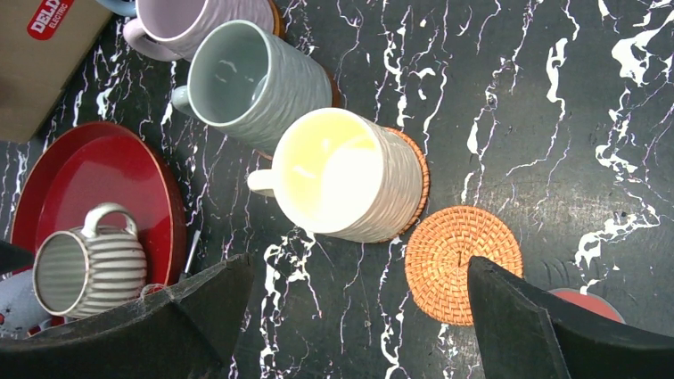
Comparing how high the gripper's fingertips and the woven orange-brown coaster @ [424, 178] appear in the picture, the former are lower.
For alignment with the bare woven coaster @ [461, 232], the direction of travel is right.
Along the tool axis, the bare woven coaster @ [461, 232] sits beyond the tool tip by 0.115 meters.
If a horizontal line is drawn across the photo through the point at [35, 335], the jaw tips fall above it.
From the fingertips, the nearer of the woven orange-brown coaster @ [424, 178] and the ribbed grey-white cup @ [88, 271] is the woven orange-brown coaster.
